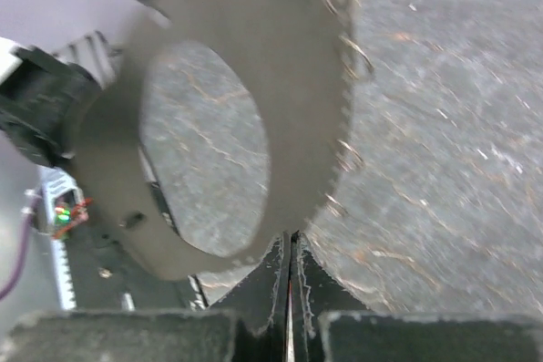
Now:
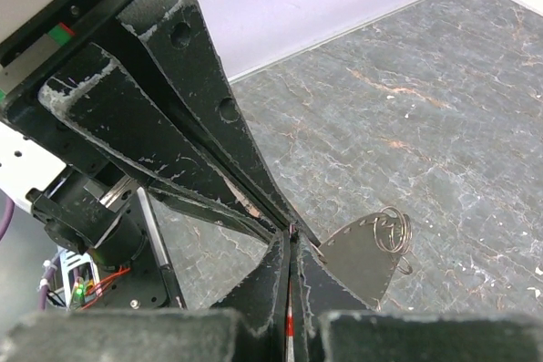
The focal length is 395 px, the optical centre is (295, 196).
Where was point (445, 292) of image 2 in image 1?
[463, 182]
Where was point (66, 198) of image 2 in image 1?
[24, 95]
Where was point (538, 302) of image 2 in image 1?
out of view
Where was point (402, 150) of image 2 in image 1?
[408, 42]
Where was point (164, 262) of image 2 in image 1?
[150, 179]
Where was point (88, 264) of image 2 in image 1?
[74, 191]
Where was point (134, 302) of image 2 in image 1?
[122, 222]
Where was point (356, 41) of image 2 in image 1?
out of view
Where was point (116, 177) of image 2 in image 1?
moved
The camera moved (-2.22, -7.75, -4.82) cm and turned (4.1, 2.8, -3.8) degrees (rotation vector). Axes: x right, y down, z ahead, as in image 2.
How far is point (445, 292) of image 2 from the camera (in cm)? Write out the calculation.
Match in image 1: (463, 182)
Lens distortion: small
Without the rotation = (463, 182) rotated by (-4.1, -2.8, 3.8) degrees = (440, 221)
Parallax in y = 221 − 292 = -71 px
Pixels from centre = 221 − 196 = 25 px
Depth = (focal length × move down − pixels from centre × move ahead) / parallax = (395 × (-7.75) − 25 × (-4.82)) / (-71) = (-3061.25 − (-120.5)) / (-71) = -2940.75 / (-71) = 41.4 cm
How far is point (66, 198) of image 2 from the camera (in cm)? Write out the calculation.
Match in image 1: (24, 95)
Lens distortion: small
Without the rotation = (24, 95) rotated by (-4.1, -2.8, 3.8) degrees = (6, 103)
Parallax in y = 103 − 198 = -95 px
Pixels from centre = 103 − 196 = -93 px
Depth = (focal length × move down − pixels from centre × move ahead) / parallax = (395 × (-7.75) − (-93) × (-4.82)) / (-95) = (-3061.25 − 448.26) / (-95) = -3509.51 / (-95) = 36.9 cm
